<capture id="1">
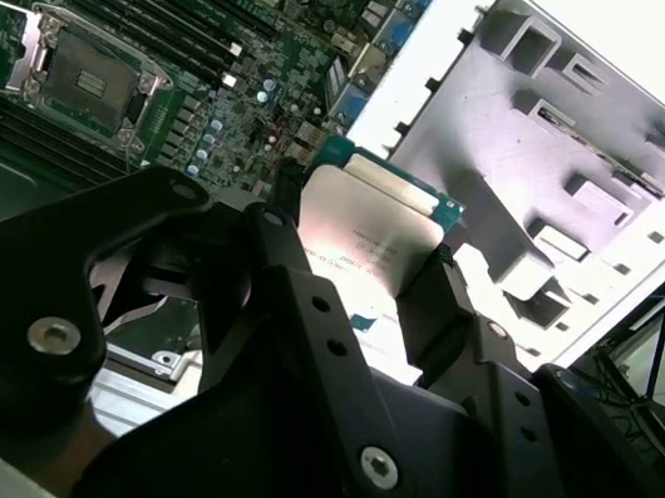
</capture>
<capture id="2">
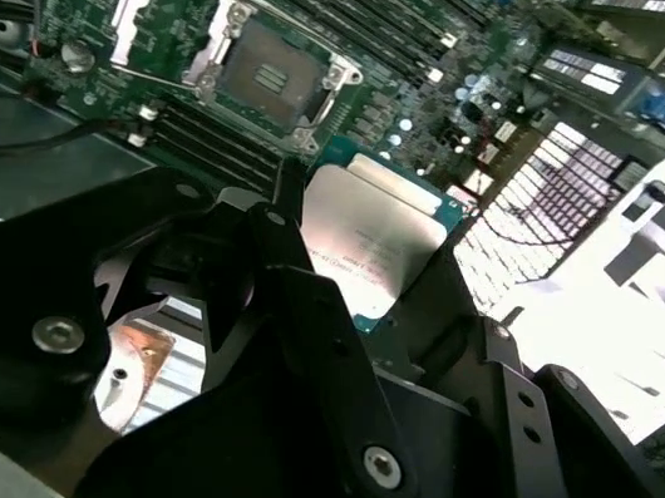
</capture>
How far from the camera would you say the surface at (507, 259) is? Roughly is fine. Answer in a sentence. From where the picture was taken, the surface at (507, 259) is about 42 centimeters away.
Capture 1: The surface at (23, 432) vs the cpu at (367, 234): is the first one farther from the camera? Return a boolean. False
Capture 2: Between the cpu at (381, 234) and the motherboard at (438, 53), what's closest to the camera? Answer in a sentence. Of the cpu at (381, 234) and the motherboard at (438, 53), the one in front from the camera's view is the cpu.
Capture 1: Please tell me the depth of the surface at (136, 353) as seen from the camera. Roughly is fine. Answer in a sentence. The surface at (136, 353) has a depth from the camera of 29 centimeters.
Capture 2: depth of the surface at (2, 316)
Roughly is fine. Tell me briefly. The camera depth at the surface at (2, 316) is 6 centimeters.
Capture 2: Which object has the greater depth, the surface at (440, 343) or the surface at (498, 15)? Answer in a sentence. Checking the surface at (440, 343) against the surface at (498, 15), the farther from the camera turns out to be the surface at (498, 15).
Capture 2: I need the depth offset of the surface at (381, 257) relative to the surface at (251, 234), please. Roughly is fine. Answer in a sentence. From the viewpoint, the surface at (381, 257) is farther than the surface at (251, 234) by approximately 4 centimeters.
